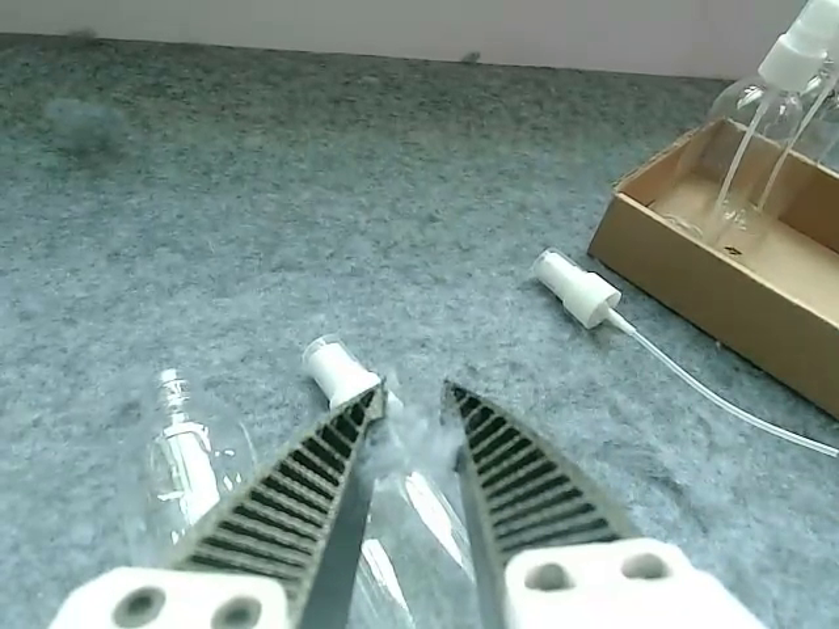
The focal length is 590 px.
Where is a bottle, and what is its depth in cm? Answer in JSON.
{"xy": [755, 117], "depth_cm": 28.5}
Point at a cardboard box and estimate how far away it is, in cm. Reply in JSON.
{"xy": [764, 298], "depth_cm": 27.1}
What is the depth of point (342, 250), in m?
0.290
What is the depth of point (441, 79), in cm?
43.3
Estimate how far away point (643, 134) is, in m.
0.436
